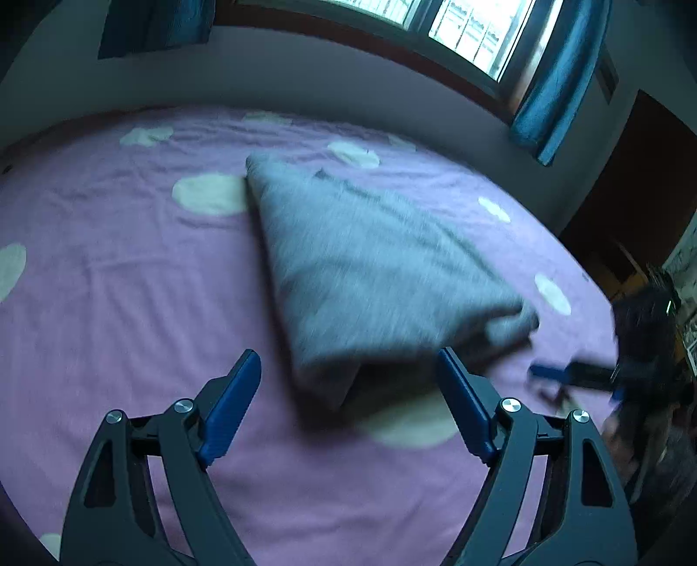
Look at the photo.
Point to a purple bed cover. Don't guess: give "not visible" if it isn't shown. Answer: 130,270
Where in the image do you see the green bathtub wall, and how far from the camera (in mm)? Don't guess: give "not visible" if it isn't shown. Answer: not visible
